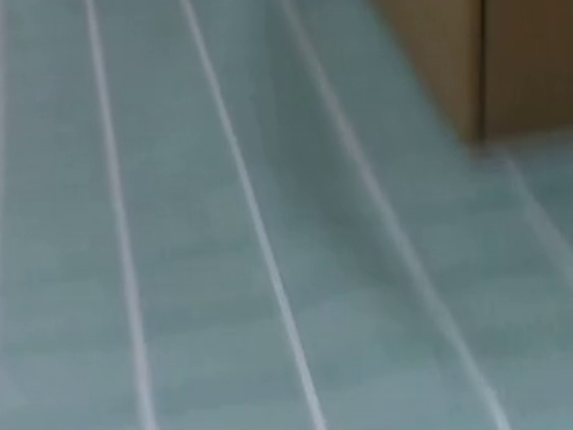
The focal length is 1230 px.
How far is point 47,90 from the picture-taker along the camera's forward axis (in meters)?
0.499

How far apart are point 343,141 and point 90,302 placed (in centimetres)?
12.0

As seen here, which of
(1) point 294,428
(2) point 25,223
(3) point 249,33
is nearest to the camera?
(1) point 294,428

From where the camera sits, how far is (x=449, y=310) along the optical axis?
1.173ft

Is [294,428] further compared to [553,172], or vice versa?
[553,172]

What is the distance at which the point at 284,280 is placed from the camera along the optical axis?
0.376 metres

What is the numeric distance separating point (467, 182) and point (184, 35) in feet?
0.556

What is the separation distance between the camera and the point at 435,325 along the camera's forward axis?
0.352 metres

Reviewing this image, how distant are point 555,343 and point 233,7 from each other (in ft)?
0.870

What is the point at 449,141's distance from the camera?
44.1 centimetres

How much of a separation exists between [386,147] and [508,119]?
0.043 metres

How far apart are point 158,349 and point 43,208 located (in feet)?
0.309

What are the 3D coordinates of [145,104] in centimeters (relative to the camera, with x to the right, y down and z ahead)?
(-5.4, -4.3, 48.1)

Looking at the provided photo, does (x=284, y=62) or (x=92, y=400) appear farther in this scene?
(x=284, y=62)

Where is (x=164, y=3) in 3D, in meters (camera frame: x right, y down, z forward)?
(-0.055, -0.095, 0.564)

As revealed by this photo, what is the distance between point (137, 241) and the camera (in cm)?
40.0

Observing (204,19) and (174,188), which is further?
(204,19)

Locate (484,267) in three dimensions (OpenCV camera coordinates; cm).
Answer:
(5.9, 1.6, 37.4)

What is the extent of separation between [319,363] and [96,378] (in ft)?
0.205

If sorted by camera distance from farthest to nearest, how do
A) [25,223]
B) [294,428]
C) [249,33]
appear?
[249,33], [25,223], [294,428]

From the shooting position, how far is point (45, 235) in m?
0.408

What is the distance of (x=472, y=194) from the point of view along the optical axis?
1.344 ft

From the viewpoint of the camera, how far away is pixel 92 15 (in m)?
0.557
